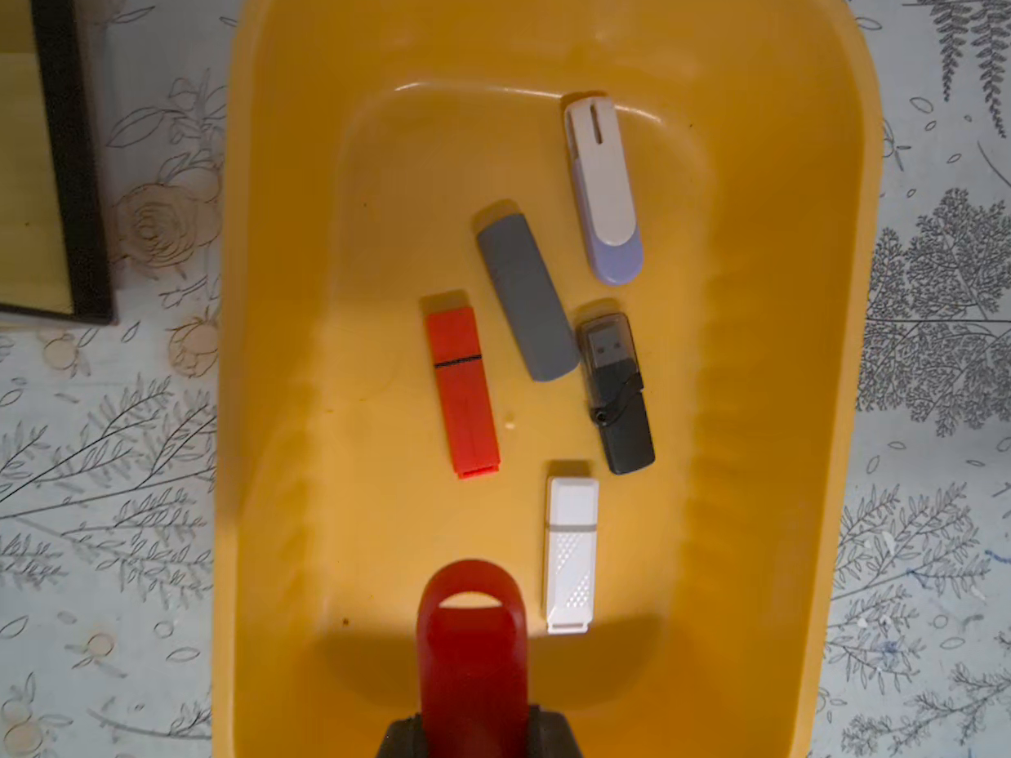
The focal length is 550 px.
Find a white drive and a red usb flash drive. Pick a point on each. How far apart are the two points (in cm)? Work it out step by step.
White drive: at (572, 553), depth ≈ 20.2 cm
Red usb flash drive: at (472, 655), depth ≈ 8.2 cm
Offset across the image ≈ 3.9 cm
Depth offset = 20.2 - 8.2 = 12.0 cm
Straight-line distance = √(offset across the image² + depth offset²) = √(3.9² + 12.0²) = 12.6 cm
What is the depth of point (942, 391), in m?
0.219
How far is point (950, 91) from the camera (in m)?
0.206
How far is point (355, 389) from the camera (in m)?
0.191
